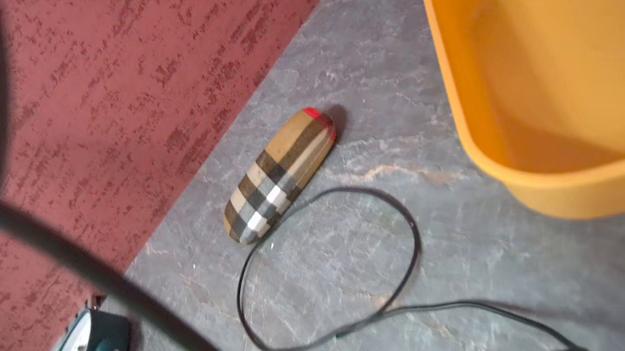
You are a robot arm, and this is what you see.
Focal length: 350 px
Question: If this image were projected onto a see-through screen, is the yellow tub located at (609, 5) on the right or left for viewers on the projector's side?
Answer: Right

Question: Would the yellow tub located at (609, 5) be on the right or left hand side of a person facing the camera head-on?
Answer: Left

